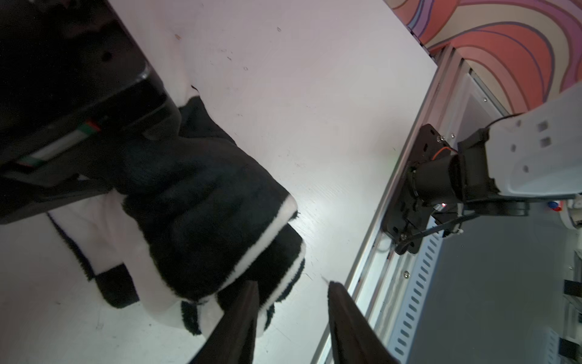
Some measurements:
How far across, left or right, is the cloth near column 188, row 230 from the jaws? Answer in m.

Left 0.056 m.

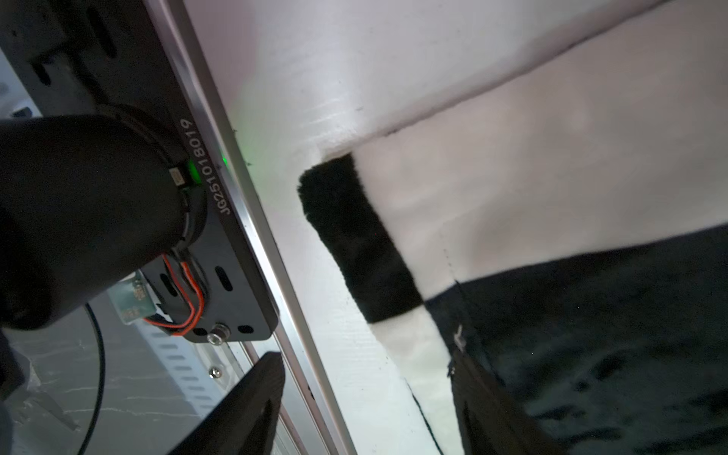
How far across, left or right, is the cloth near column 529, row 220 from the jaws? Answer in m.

Right 0.072 m.

